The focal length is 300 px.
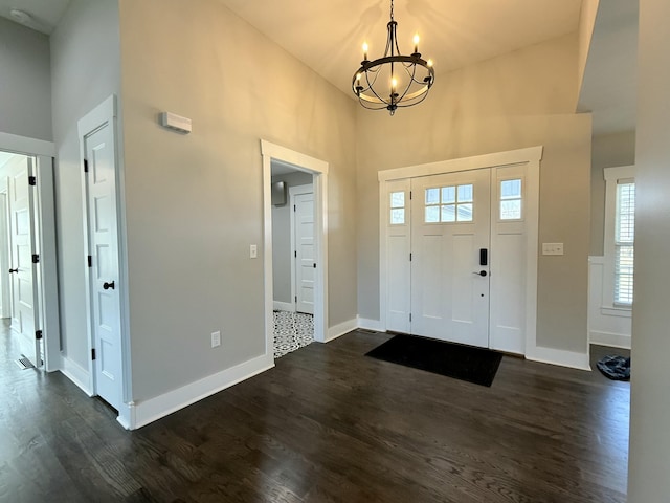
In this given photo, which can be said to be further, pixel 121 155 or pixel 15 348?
pixel 15 348

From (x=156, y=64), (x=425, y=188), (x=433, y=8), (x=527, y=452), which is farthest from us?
(x=425, y=188)

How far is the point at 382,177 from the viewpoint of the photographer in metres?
4.26

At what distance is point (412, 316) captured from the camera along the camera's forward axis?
13.6ft

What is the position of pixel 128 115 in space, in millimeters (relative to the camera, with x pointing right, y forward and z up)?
(-1442, 2088, 946)

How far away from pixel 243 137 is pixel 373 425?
271 centimetres

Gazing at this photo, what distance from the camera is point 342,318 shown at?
4.28m

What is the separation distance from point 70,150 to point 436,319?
435 cm

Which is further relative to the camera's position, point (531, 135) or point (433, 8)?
point (531, 135)

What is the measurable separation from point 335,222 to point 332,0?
2350 mm

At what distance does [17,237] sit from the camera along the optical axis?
11.8 ft

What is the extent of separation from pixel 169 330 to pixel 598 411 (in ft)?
11.1

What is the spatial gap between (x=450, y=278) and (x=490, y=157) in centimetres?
150

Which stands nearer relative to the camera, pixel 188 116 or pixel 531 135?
pixel 188 116

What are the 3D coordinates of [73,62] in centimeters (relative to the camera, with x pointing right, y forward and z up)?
(-227, 260, 164)

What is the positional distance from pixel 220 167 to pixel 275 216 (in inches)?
126

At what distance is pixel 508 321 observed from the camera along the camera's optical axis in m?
3.45

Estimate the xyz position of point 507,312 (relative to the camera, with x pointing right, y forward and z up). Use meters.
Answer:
(1.99, 3.45, -0.71)

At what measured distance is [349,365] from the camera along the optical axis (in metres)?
3.22

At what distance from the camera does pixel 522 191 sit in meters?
3.32

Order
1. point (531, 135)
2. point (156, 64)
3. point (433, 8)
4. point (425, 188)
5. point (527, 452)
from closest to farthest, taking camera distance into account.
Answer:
point (527, 452) < point (156, 64) < point (433, 8) < point (531, 135) < point (425, 188)

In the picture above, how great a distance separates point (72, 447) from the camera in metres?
1.95

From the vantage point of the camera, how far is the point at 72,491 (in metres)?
1.61
